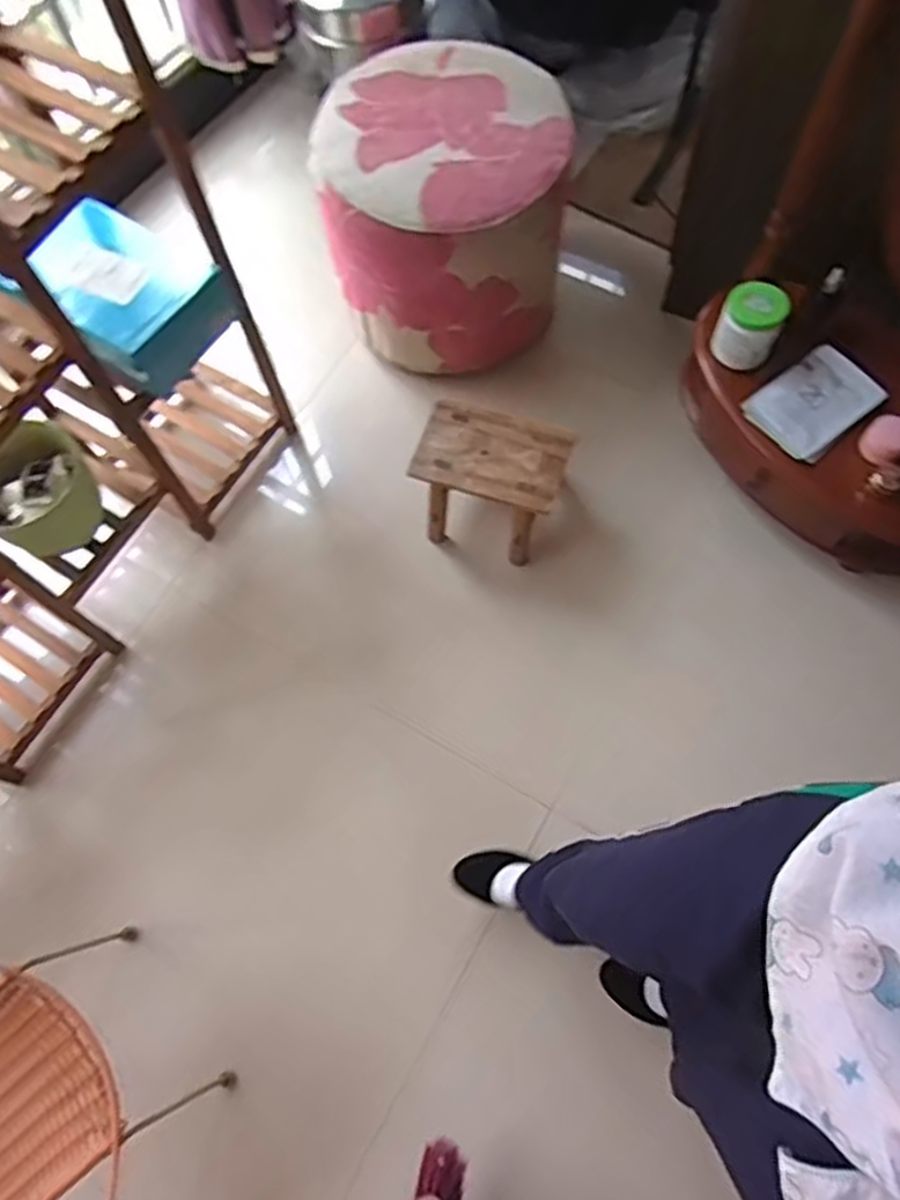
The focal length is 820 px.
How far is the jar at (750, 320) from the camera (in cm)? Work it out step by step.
Edges: (771, 281), (727, 369)
True size ≈ 16.5 cm
Apparent size = √((771 − 727)² + (369 − 281)²) = 98 px
Depth = focal length × true size / apparent size = 820 × 16.5 / 98 = 138.1 cm
